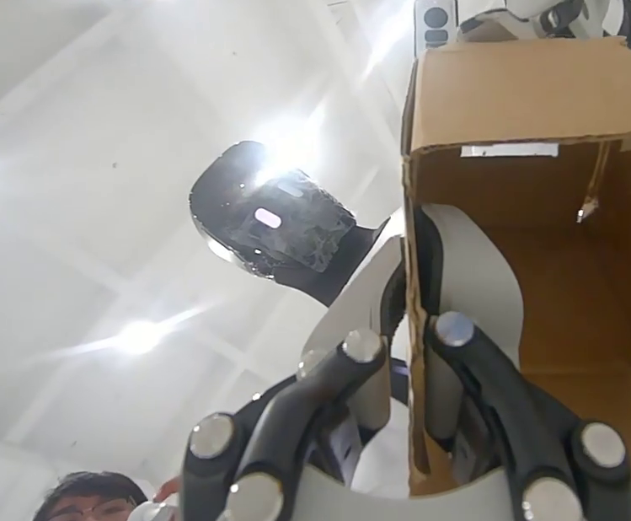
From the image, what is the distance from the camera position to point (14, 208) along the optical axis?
372.2cm

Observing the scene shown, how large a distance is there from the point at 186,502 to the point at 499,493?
5.0 cm

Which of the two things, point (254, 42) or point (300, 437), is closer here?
point (300, 437)

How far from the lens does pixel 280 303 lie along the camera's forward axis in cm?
442.8

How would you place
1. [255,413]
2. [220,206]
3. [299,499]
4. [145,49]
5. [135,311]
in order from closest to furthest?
[299,499] < [255,413] < [220,206] < [145,49] < [135,311]

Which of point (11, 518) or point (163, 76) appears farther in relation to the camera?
point (11, 518)

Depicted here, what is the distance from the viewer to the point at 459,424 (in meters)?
0.09

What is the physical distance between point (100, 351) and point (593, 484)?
494.3 cm

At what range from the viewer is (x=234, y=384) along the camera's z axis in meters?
4.71

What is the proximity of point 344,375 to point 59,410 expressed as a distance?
5.30m

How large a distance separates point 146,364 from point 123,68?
9.475ft

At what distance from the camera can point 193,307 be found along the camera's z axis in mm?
4423

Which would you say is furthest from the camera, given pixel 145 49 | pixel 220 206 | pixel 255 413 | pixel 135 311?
pixel 135 311

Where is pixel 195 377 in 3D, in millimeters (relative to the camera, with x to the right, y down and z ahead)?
(-1236, 1247, 4684)

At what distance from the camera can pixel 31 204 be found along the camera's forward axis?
147.56 inches

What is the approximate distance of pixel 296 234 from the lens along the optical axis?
1.743ft

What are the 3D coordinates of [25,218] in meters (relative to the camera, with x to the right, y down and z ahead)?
(-2.442, -0.362, 3.774)

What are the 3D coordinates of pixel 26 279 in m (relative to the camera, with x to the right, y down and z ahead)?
(-2.532, 0.160, 3.962)

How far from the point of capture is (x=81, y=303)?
418.9cm

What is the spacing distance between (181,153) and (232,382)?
248.2 centimetres

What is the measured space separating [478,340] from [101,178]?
428.5 centimetres

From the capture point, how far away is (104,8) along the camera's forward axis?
3434 millimetres

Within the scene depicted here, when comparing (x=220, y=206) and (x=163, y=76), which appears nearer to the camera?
(x=220, y=206)
